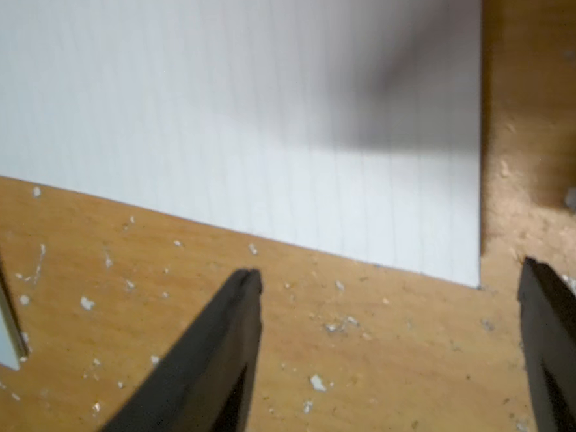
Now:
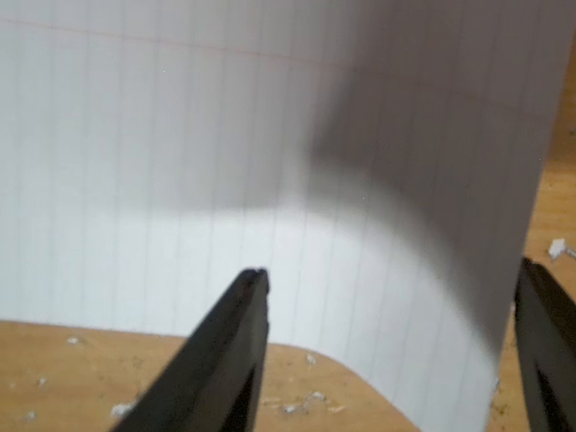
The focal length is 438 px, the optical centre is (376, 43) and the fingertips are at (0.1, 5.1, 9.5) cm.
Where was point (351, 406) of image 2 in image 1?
[382, 338]
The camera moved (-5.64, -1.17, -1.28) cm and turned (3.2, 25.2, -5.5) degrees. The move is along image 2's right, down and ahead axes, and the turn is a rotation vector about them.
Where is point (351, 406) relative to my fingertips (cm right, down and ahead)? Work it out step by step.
Match in image 1: (382, 338)
Lens distortion: small
With the camera's turn undone = (382, 338) rotated by (-3.2, -25.2, 5.5) degrees = (137, 402)
Disparity in x = 137 − 351 = -214 px
Pixels from centre = 137 − 376 = -239 px
Depth = (focal length × move right − pixels from centre × move ahead) ÷ disparity = (438 × (-5.64) − (-239) × (-1.28)) ÷ (-214) = (-2470.32 − 305.92) ÷ (-214) = -2776.24 ÷ (-214) = 13.0 cm
Right of the camera ≈ -0.7 cm
Down from the camera ≈ 10.1 cm
From the fingertips = (right, down, depth) − fingertips = (-0.7, 10.1, 13.0) − (0.1, 5.1, 9.5) = (-0.8, 5.0, 3.5) cm
Between the fingers? no
